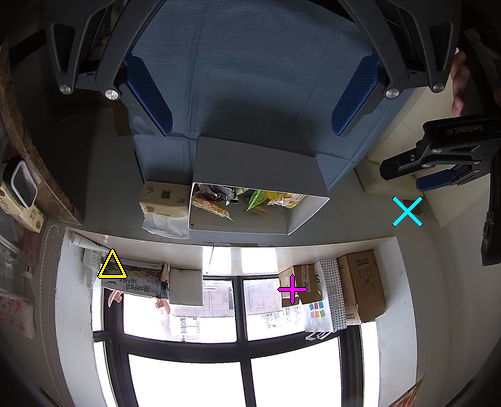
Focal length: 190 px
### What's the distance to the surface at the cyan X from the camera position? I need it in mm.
960mm

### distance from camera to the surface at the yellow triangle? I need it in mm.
658mm

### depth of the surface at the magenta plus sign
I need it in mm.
893mm

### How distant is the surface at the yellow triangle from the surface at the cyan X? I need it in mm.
1692mm

